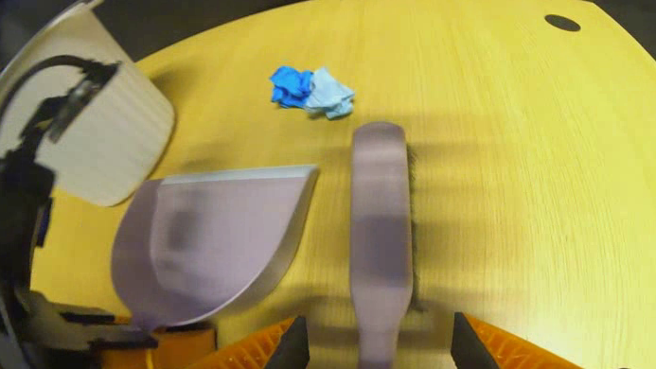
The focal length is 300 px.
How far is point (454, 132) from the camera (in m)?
0.230
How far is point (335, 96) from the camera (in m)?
0.237
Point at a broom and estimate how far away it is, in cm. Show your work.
Position in the image: (379, 243)
Opposite edges: (354, 309), (408, 309)
Apparent span = 408 - 354 = 54 px
Physical span ≈ 2.7 cm
Depth = focal length × physical span / apparent span = 300 × 2.7 / 54 = 15.0 cm
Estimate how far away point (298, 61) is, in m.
0.307
